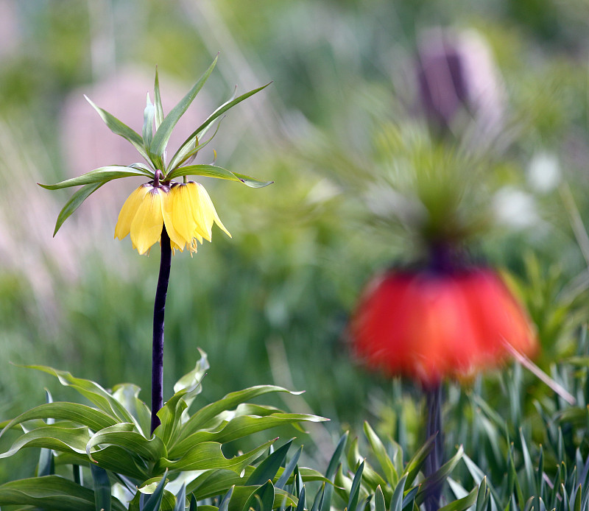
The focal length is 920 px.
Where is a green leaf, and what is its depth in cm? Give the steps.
Location: (240, 429)
Edge pixels: (169, 450), (324, 419)
Size in the image = √((324 − 169)² + (450 − 419)²) = 158 px
Physical size ≈ 9.8 cm
Distance from the camera = focal length × physical size / size in the image = 920 × 9.8 / 158 = 57.1 cm
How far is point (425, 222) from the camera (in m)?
0.688
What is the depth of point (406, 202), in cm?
69.6
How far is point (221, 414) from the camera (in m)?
0.594
